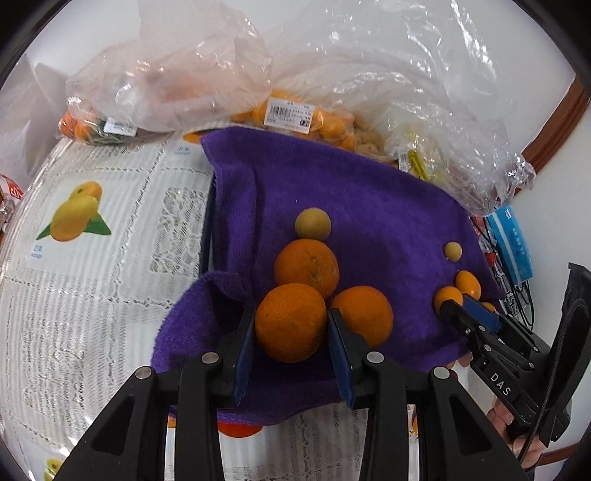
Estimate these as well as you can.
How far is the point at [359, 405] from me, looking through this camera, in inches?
about 2.6 in
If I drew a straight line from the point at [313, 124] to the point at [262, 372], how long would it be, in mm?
about 253 mm
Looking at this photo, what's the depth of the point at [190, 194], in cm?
about 16.9 cm
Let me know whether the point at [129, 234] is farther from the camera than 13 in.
no
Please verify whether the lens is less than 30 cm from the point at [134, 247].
yes
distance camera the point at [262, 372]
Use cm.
about 12.1 cm
